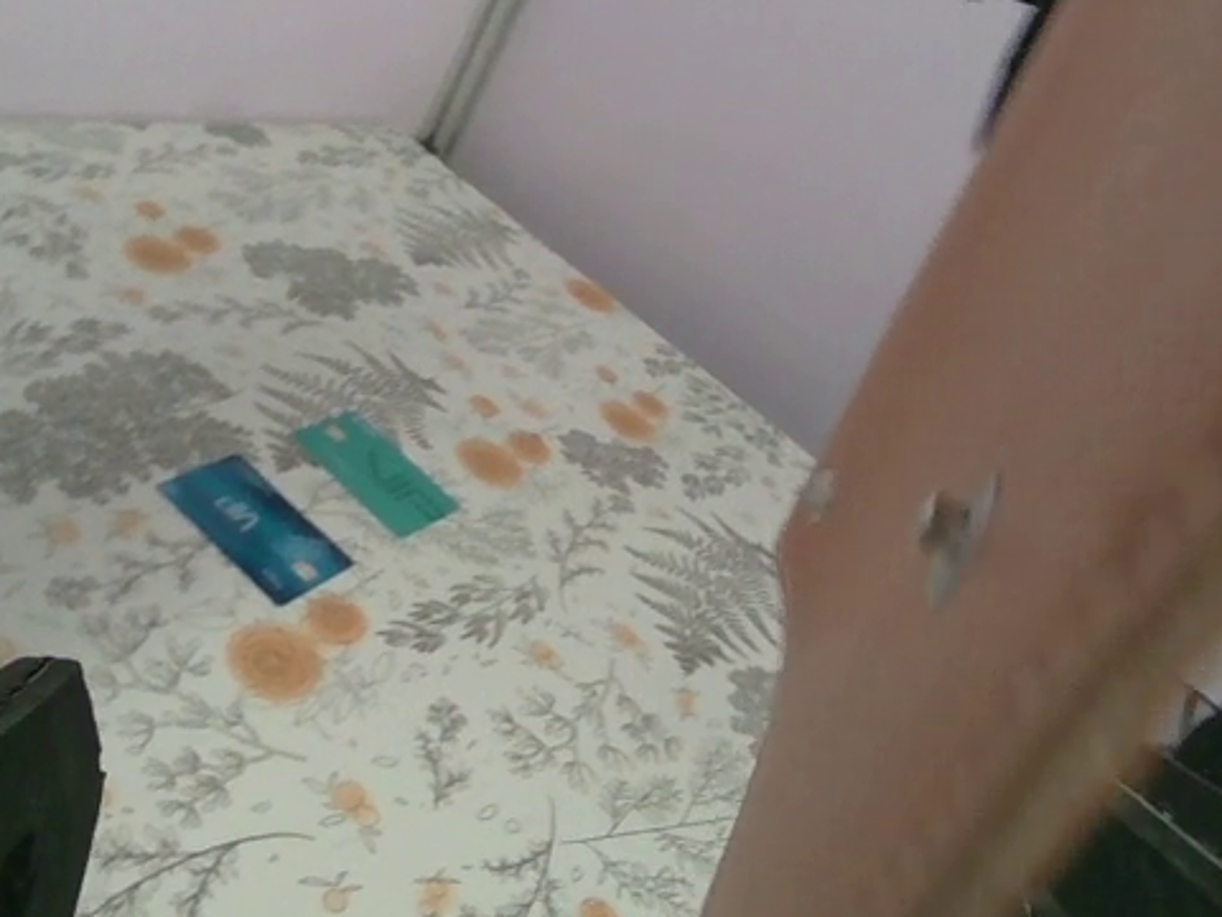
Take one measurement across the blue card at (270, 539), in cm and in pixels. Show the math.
True size: about 8.4 cm
Edge pixels: (194, 468), (318, 585)
Size in pixels = sqrt((318 - 194)^2 + (585 - 468)^2) = 170 px
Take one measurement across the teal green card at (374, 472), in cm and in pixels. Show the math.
True size: about 8.4 cm
Edge pixels: (321, 422), (431, 524)
Size in pixels = sqrt((431 - 321)^2 + (524 - 422)^2) = 150 px
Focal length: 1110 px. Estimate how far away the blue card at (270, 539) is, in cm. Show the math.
Depth = focal length * true size / size in pixels = 1110 * 8.4 / 170 = 54.8 cm
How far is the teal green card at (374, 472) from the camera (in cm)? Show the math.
Depth = focal length * true size / size in pixels = 1110 * 8.4 / 150 = 62.2 cm
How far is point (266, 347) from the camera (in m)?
0.642
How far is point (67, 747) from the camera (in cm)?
8.9
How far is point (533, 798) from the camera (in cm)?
45.3
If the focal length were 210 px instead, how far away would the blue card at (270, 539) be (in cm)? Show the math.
Depth = focal length * true size / size in pixels = 210 * 8.4 / 170 = 10.4 cm
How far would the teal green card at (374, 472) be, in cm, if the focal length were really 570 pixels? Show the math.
Depth = focal length * true size / size in pixels = 570 * 8.4 / 150 = 31.9 cm
